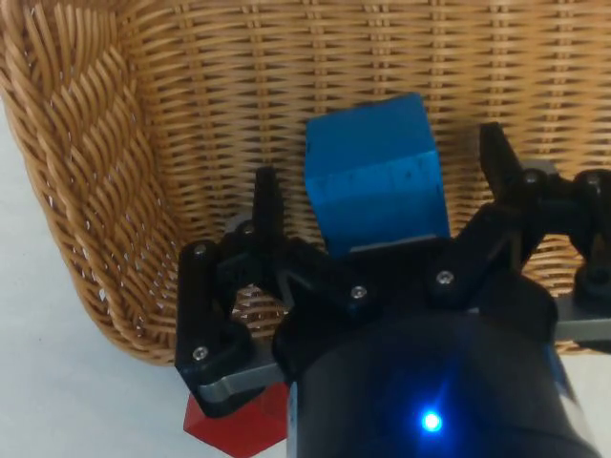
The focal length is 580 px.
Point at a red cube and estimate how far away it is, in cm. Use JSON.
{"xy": [234, 424], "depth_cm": 34.1}
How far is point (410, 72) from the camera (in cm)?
24.2
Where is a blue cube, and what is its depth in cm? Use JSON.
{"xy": [374, 176], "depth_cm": 21.4}
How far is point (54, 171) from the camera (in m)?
0.21
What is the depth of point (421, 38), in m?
0.23
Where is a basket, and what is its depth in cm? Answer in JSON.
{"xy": [115, 152], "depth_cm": 24.3}
